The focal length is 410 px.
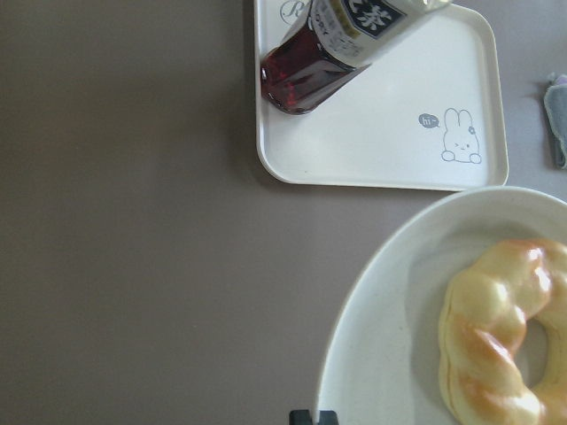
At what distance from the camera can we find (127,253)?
30.6 centimetres

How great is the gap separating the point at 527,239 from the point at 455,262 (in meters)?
0.041

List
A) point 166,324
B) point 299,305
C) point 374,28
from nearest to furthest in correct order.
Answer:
point 374,28, point 166,324, point 299,305

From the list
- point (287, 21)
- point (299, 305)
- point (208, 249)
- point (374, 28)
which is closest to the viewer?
point (374, 28)

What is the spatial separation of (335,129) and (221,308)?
196 mm

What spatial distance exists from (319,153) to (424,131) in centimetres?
13.5

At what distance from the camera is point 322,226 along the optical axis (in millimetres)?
375

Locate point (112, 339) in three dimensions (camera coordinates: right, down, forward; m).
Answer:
(-0.123, 0.089, 0.294)

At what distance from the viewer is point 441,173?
44.1 cm

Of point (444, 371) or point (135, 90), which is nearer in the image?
point (444, 371)

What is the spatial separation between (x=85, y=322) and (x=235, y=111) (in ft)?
0.668

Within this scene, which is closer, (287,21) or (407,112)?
(287,21)

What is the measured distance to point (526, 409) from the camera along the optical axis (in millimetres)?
166

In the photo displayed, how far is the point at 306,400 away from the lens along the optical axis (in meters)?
0.345

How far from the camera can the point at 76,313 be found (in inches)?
11.32

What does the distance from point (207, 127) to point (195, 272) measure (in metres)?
0.121

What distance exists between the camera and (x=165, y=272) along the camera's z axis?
31.5cm

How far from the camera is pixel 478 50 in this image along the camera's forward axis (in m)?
0.493

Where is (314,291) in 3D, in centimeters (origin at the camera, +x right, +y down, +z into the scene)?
(2.7, 6.8, 36.3)

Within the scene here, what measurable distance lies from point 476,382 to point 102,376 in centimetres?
24.3

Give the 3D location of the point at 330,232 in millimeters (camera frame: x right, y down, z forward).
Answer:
(43, 16, 378)

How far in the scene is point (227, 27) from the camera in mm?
364

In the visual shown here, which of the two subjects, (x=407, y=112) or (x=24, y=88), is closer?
(x=24, y=88)
